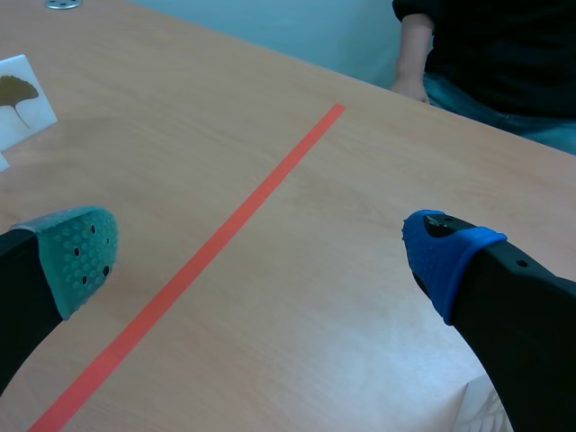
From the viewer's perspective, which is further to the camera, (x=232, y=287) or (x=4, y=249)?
(x=232, y=287)

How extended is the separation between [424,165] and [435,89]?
45.5 cm

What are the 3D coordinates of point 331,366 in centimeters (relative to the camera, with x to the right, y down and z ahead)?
(3.5, 13.9, 32.0)

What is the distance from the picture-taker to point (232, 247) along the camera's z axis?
1.287 feet

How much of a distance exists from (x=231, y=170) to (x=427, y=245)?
0.39 metres

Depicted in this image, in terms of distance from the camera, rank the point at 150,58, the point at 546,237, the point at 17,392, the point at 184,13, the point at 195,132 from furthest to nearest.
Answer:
the point at 184,13
the point at 150,58
the point at 195,132
the point at 546,237
the point at 17,392

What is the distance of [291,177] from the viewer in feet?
1.54

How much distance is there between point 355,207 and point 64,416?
0.35 meters

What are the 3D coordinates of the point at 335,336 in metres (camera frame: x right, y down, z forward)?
(0.040, 0.117, 0.338)

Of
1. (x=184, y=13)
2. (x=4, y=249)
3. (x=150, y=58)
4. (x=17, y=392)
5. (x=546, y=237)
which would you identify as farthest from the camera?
(x=184, y=13)

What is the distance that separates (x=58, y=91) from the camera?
0.56 meters

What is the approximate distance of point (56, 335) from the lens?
31.8cm

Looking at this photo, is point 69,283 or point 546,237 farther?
point 546,237

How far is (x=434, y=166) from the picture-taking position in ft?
1.66

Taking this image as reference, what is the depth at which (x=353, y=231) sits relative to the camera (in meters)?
0.42

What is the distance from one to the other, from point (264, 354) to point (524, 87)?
2.540 feet

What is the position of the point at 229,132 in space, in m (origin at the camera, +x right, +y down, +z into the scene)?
(-0.095, -0.120, 0.518)

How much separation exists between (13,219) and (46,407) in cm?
22.4

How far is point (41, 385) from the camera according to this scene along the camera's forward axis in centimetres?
29.2

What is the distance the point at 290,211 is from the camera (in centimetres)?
43.3

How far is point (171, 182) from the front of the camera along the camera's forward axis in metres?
0.45

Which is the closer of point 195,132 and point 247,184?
point 247,184

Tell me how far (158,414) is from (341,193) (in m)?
0.31
